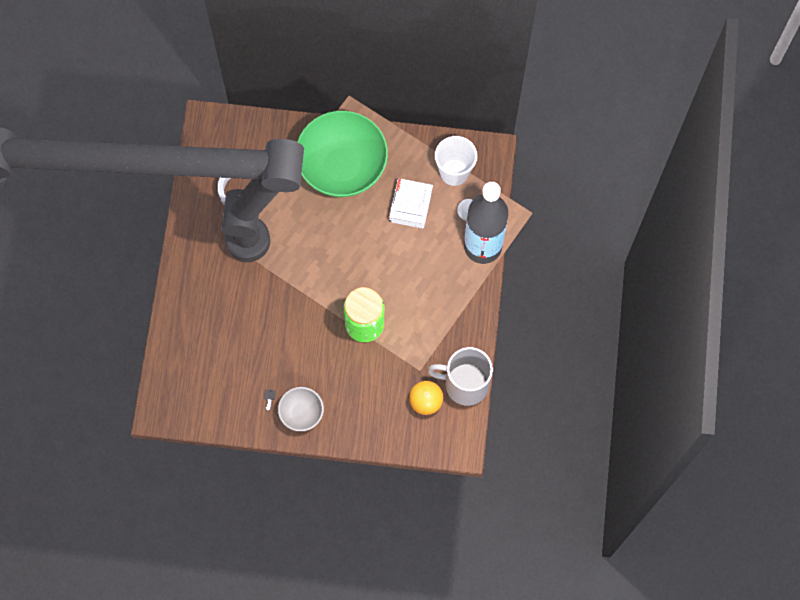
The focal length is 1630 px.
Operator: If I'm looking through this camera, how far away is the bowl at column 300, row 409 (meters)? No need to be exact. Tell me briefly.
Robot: About 3.1 m from the camera.
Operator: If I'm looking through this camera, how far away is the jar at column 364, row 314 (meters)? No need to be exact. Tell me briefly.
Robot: About 3.0 m from the camera.
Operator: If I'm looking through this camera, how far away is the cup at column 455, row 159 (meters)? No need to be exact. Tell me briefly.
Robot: About 3.3 m from the camera.
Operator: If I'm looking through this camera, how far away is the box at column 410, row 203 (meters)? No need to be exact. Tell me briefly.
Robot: About 3.2 m from the camera.
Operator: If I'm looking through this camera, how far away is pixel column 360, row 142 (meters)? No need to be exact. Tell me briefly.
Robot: About 3.3 m from the camera.
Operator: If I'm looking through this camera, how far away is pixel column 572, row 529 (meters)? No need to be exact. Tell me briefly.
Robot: About 3.8 m from the camera.
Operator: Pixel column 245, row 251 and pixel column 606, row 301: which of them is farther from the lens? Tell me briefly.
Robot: Looks like pixel column 606, row 301.
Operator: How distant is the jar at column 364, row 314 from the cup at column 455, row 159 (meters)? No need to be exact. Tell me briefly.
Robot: Roughly 0.4 m.
